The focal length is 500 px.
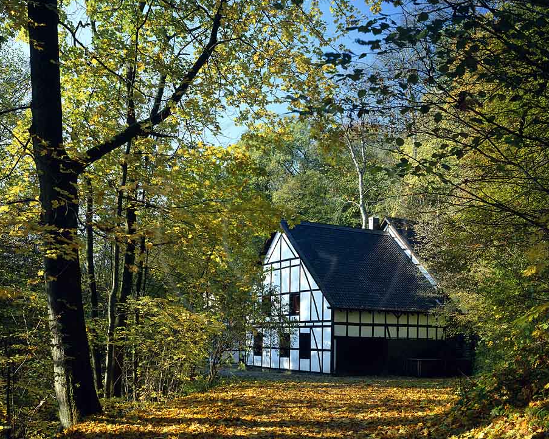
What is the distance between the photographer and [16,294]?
22.7 feet

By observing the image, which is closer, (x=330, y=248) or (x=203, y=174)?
(x=203, y=174)

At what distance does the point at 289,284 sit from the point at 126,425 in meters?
17.4

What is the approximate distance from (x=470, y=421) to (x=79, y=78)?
34.9ft

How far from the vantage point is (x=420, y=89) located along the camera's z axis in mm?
5014

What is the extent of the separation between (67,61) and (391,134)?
24.5ft

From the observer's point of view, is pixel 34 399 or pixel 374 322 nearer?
pixel 34 399

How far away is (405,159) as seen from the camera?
4.50 m

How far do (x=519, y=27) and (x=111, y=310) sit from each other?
34.0ft

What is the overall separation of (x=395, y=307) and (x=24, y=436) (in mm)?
17442

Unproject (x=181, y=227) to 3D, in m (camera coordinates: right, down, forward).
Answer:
(-1.98, 0.18, 10.61)

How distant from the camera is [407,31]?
12.9ft

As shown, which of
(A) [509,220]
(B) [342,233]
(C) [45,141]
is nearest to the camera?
(A) [509,220]

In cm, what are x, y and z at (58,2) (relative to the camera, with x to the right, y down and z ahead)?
(-442, -444, 1028)

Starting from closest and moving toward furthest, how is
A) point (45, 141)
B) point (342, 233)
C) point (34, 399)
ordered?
1. point (45, 141)
2. point (34, 399)
3. point (342, 233)

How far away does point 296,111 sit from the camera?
4.55 m

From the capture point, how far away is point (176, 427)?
25.5 feet

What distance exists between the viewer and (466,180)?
186 inches

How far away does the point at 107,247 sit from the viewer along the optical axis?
1980 centimetres

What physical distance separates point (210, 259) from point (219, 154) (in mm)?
3159

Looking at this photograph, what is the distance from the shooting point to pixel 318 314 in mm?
22695

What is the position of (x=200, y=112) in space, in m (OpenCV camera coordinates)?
(-1.42, -2.08, 9.72)
